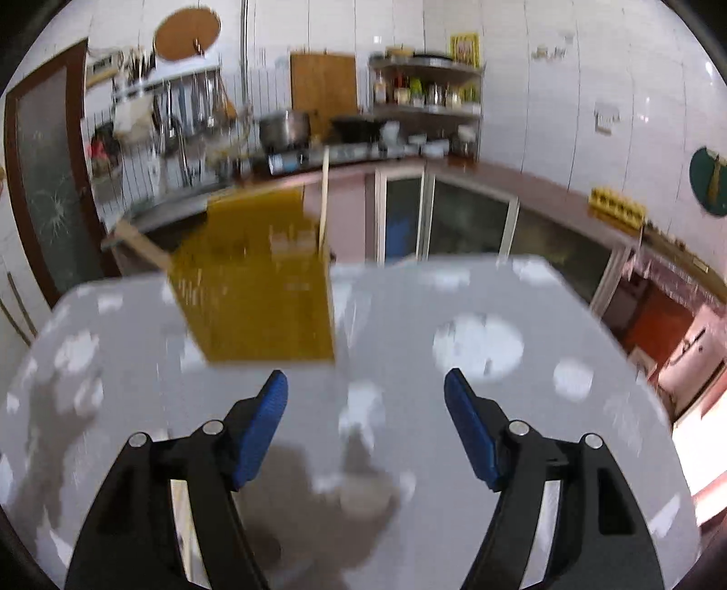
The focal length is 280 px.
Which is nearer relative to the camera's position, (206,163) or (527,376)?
(527,376)

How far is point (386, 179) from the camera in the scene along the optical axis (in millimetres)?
1261

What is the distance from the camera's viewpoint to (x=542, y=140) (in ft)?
3.886

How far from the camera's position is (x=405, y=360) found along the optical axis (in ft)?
0.943

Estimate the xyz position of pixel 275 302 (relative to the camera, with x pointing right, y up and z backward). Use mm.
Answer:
(-78, -4, -236)

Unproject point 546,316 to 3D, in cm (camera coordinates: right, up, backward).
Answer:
(25.9, -2.6, -33.8)

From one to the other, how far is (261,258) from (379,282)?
0.686 ft

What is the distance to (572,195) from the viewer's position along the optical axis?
1020 millimetres

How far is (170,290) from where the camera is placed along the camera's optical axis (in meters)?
0.382

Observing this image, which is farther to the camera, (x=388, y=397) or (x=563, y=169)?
(x=563, y=169)

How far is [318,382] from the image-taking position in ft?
0.874

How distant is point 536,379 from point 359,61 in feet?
6.362

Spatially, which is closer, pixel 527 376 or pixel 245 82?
pixel 527 376

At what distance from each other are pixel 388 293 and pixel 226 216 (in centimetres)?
22.5

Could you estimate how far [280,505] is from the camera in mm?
165

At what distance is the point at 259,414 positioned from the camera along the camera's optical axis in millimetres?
85

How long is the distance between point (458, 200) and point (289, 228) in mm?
1226

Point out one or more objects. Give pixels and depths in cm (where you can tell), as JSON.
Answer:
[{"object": "grey desk", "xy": [424, 424], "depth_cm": 22.8}, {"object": "thin wooden stick", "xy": [324, 200]}, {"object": "flatter wooden utensil", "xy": [144, 243]}, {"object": "yellow slotted utensil holder", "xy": [617, 208]}]
